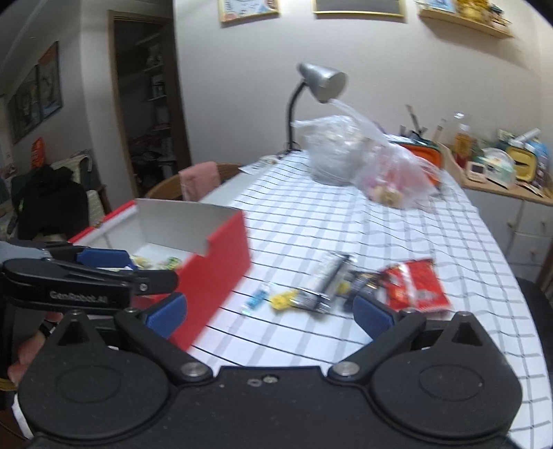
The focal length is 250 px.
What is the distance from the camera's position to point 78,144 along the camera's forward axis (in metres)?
1.611

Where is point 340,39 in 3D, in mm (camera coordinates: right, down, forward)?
(290, -818, 819)

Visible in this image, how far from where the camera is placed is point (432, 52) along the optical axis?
2.291 ft

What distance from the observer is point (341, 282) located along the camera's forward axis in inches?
13.88

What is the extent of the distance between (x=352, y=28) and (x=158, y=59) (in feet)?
8.753

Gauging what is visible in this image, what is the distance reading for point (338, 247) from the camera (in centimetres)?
47.5

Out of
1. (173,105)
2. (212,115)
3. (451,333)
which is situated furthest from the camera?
(173,105)

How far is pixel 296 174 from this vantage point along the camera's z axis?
86.7 cm

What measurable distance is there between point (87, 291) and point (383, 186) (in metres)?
0.638

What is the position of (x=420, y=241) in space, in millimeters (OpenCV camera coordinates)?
(300, 14, 456)

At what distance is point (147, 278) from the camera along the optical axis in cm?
17.0

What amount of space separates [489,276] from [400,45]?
0.955 meters

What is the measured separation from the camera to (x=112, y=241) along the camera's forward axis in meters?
0.449

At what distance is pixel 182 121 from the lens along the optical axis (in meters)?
2.498

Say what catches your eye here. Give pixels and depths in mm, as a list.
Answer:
- loose snacks (415, 288): 320 mm

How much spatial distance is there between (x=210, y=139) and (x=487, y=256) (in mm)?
1285

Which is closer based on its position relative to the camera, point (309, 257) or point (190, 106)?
point (309, 257)

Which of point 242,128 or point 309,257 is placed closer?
point 309,257
